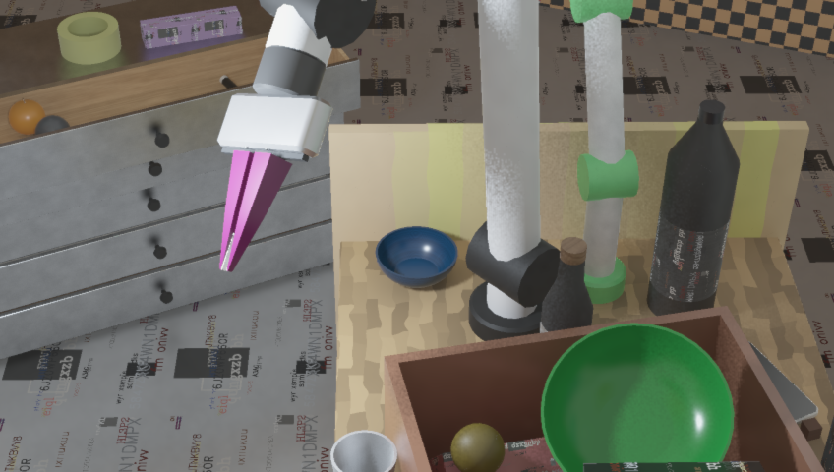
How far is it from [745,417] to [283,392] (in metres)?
1.444

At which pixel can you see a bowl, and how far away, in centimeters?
(416,256), 194.2 centimeters

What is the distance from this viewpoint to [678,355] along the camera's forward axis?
151.5cm

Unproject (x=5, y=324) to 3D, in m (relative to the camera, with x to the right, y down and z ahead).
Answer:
(-0.835, 0.179, 2.871)

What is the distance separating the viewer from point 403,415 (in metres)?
1.479

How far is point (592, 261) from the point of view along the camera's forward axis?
1849mm

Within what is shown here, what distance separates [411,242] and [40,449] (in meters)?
1.145

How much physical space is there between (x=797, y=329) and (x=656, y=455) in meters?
0.432

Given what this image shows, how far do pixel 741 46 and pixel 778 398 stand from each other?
258.1cm

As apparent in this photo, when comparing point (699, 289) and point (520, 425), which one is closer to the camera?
point (520, 425)

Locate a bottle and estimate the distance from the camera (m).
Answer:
(693, 216), 1.735 m

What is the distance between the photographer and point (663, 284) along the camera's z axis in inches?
71.68

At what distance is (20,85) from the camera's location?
2.607m

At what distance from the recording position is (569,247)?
160.2 cm

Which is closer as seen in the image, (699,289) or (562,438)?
(562,438)

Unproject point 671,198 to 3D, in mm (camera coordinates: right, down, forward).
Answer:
(313, -47, 1742)

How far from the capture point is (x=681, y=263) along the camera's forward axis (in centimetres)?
178.4

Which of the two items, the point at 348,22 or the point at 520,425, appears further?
the point at 520,425

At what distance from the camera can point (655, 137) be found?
6.160 ft
